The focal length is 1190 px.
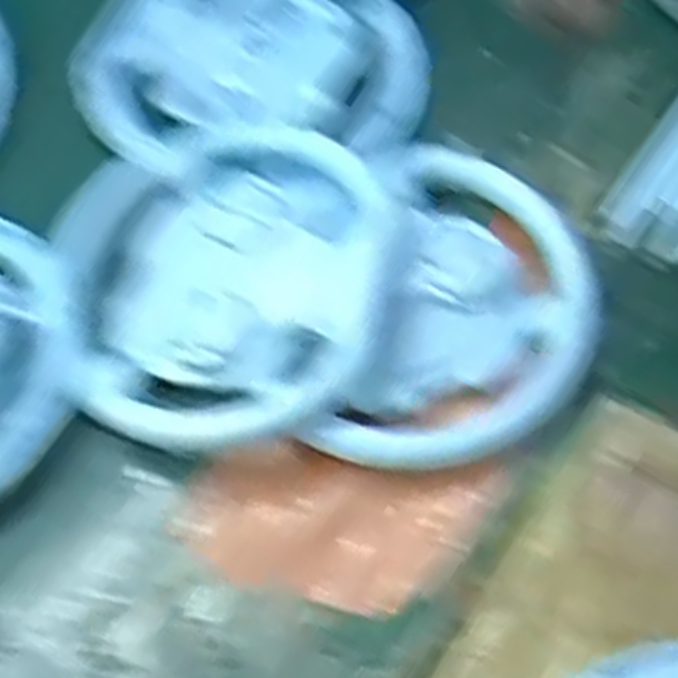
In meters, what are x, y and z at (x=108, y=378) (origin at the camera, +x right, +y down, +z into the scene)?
(-0.064, 0.011, 0.335)

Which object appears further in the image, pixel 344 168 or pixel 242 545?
pixel 344 168

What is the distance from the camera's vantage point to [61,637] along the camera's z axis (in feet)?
1.01

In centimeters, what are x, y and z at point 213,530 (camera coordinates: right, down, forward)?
(-3.4, 5.2, 32.3)

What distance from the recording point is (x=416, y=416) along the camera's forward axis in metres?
0.34

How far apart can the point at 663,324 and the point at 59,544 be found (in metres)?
0.19

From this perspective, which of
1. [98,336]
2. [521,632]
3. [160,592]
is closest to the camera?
[521,632]

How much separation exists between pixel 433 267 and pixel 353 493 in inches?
2.83

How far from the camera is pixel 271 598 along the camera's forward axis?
315 millimetres

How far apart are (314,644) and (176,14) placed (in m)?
0.22

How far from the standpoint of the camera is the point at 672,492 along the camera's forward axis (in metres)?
0.30

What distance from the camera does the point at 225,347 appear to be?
334 mm

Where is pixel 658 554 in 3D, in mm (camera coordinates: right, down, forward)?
(81, 54, 296)

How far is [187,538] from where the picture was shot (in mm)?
325

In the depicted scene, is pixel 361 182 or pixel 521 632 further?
pixel 361 182

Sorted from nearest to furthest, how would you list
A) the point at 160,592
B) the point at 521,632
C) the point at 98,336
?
the point at 521,632 < the point at 160,592 < the point at 98,336

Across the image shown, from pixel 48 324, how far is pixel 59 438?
3.4 centimetres

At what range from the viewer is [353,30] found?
1.324 ft

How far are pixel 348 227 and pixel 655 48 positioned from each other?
0.458ft

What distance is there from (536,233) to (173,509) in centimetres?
13.7

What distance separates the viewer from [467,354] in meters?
0.34

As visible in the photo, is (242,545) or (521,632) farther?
(242,545)

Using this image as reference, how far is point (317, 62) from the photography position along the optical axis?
0.40 metres
